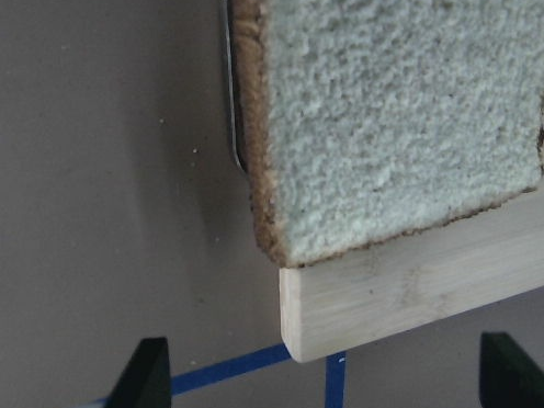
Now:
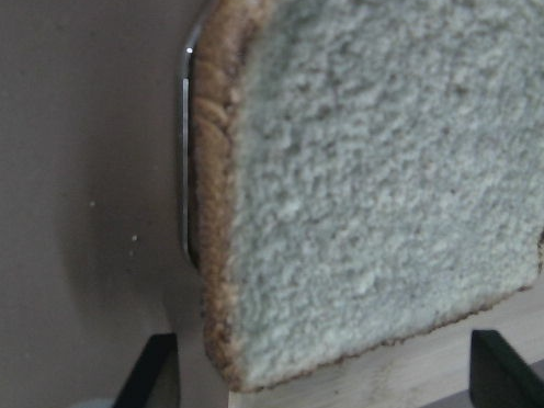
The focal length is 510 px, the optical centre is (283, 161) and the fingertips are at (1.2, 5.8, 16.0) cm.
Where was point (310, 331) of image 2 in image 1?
[340, 218]
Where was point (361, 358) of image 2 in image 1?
[386, 247]
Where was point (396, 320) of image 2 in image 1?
[413, 213]
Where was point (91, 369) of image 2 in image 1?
[166, 265]
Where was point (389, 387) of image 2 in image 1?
[420, 292]
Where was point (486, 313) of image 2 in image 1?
[496, 212]
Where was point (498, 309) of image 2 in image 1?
[508, 210]
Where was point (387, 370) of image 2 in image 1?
[416, 274]
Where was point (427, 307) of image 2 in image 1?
[440, 202]
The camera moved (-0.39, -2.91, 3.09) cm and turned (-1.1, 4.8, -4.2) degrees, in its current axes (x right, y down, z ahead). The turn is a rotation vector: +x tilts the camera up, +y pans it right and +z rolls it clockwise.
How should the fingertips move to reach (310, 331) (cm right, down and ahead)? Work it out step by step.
Same point in image 1: (340, 218)
Lens distortion: small
With the camera's turn undone = (340, 218) rotated by (1.1, -4.8, 4.2) degrees = (293, 210)
Shift in y = 210 - 331 = -121 px
Pixels from centre = 210 - 161 = 49 px
Depth = (focal length * move down - pixels from centre * move ahead) / shift = (510 * (-2.91) - 49 * 3.09) / (-121) = (-1484.1 - 151.41) / (-121) = -1635.51 / (-121) = 13.5 cm
Right of the camera = (x - centre x) * depth / focal length = (310 - 283) * 13.5 / 510 = 0.7 cm
Down from the camera = (y - centre y) * depth / focal length = (331 - 161) * 13.5 / 510 = 4.5 cm
From the fingertips = (right, down, depth) - fingertips = (0.7, 4.5, 13.5) - (1.2, 5.8, 16.0) = (-0.5, -1.3, -2.5) cm
Between the fingers? maybe
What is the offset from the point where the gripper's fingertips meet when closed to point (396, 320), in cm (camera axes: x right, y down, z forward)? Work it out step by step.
Same point in image 1: (413, 213)
Lens distortion: small
With the camera's turn undone = (413, 213) rotated by (1.1, -4.8, 4.2) degrees = (364, 210)
Shift in y = 210 - 320 = -110 px
Pixels from centre = 210 - 161 = 49 px
Depth = (focal length * move down - pixels from centre * move ahead) / shift = (510 * (-2.91) - 49 * 3.09) / (-110) = (-1484.1 - 151.41) / (-110) = -1635.51 / (-110) = 14.9 cm
Right of the camera = (x - centre x) * depth / focal length = (396 - 283) * 14.9 / 510 = 3.3 cm
Down from the camera = (y - centre y) * depth / focal length = (320 - 161) * 14.9 / 510 = 4.6 cm
From the fingertips = (right, down, depth) - fingertips = (3.3, 4.6, 14.9) - (1.2, 5.8, 16.0) = (2.1, -1.2, -1.1) cm
Between the fingers? maybe
